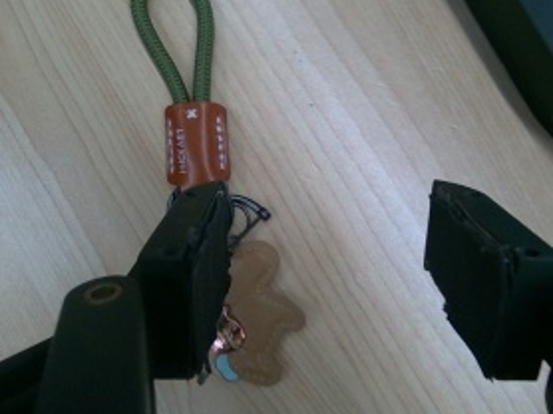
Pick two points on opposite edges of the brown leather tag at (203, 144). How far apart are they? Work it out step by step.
Actual span ≈ 2.4 cm
Endpoints: (168, 146), (228, 143)
Apparent span = √((228 - 168)² + (146 - 143)²) = 60 px
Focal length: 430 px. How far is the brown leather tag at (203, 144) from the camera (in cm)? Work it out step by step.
Depth = focal length · actual span / apparent span = 430 · 2.4 / 60 = 17.2 cm
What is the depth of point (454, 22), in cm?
18.8
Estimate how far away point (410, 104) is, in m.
0.18
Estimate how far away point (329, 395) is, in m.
0.18
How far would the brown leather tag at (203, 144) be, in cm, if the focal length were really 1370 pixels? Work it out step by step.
Depth = focal length · actual span / apparent span = 1370 · 2.4 / 60 = 54.8 cm
